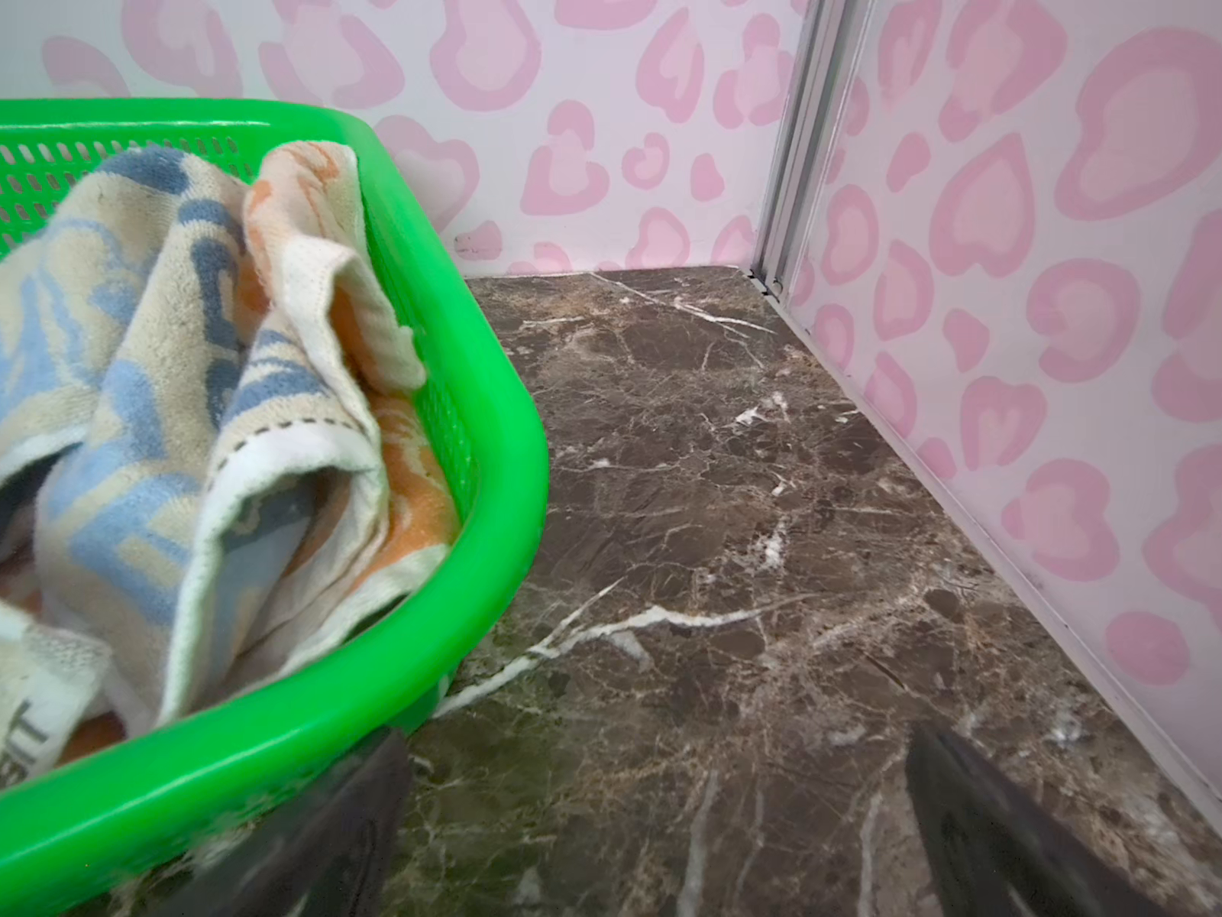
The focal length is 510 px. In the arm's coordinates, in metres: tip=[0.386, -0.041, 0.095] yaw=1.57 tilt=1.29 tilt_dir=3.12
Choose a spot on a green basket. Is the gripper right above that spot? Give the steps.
Green basket: pixel (96, 829)
Where the gripper would land: (630, 868)
Gap right in the image ~ -0.078 m
Gap up in the image ~ -0.015 m, ignoring height (the point only appears above the landing spot because of the viewpoint)
Image right, in the arm's axes = (cos(yaw), sin(yaw)) = (cos(1.57), sin(1.57)) = (0.001, 1.000)
Image up, in the arm's axes = (-sin(yaw), cos(yaw)) = (-1.000, 0.001)
Move = gap right * image right + gap up * image up = -0.078 * (0.001, 1.000) + (-0.015) * (-1.000, 0.001) = (0.015, -0.078) m
New position = tip + move = (0.386, -0.041) + (0.015, -0.078) = (0.401, -0.119) m
Distance to move = sqrt(0.015**2 + (-0.078)**2) = 0.079 m
Lined up (within 0.02 m)? 0.079 >= 0.02, so no
